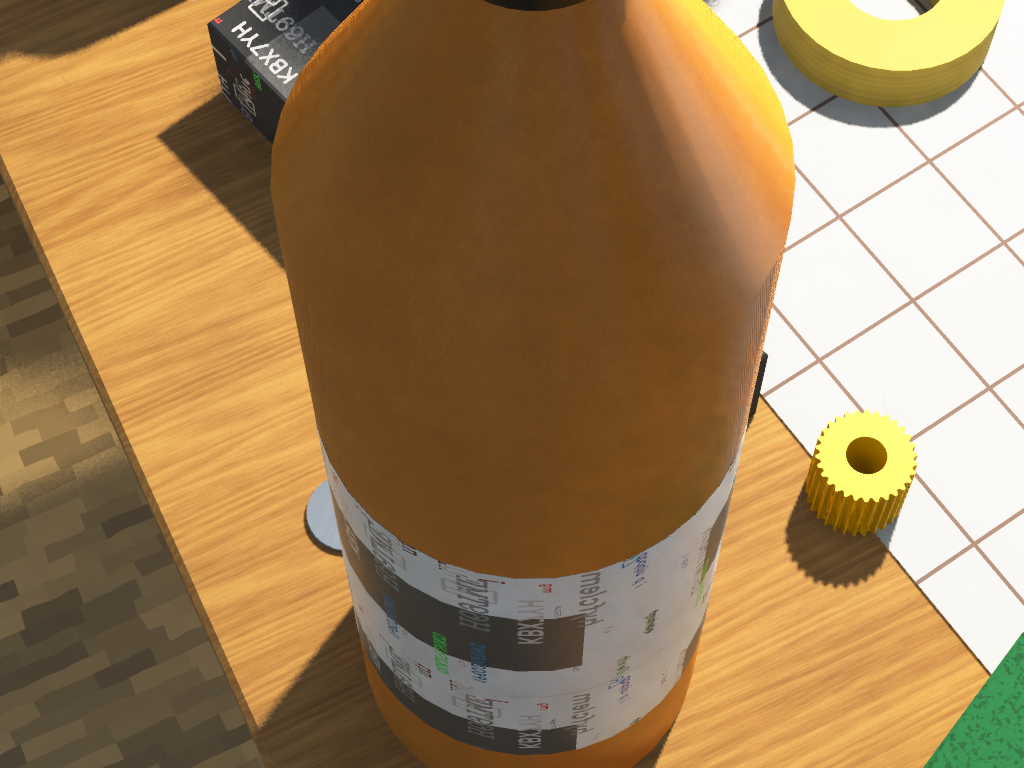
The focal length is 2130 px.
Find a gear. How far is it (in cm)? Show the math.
Pixel: (860, 472)
Edge pixels: (840, 528), (880, 416)
Size in pixels = sqrt((880 - 840)^2 + (528 - 416)^2) = 119 px
Actual size ≈ 3.3 cm
Depth = focal length * actual size / size in pixels = 2130 * 3.3 / 119 = 59.1 cm
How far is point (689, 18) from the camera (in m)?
0.323
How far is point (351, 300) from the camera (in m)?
0.339
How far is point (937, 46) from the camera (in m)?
0.625
